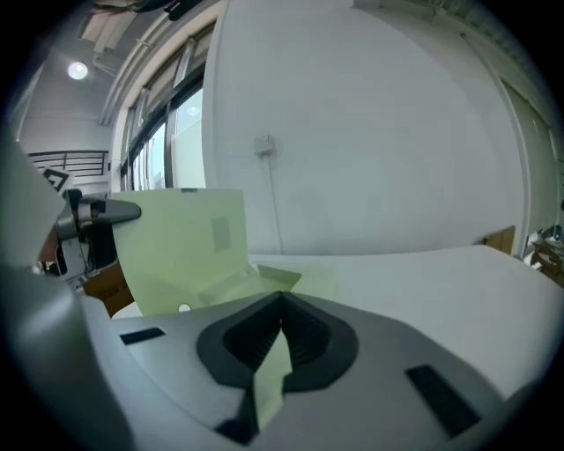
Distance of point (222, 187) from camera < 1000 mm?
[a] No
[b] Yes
[b]
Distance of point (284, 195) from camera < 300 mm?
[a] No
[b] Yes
[a]
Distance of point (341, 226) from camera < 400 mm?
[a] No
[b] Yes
[a]
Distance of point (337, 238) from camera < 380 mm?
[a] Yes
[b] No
[b]
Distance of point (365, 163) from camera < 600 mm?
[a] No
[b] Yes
[b]
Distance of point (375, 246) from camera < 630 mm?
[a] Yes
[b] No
[a]
